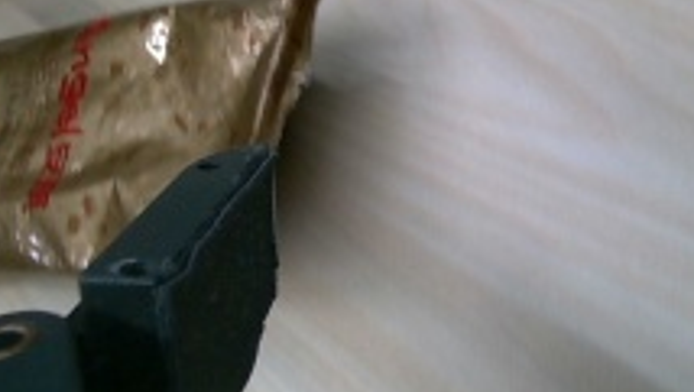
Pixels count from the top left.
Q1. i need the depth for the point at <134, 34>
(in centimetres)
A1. 21.3

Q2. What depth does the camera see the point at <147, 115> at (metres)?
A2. 0.204

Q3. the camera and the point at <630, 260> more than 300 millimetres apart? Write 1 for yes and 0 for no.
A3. 0

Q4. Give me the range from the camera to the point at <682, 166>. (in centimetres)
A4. 15.9

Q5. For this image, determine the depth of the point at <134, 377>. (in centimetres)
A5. 7.2

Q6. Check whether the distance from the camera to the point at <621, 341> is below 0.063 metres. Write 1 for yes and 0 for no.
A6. 0

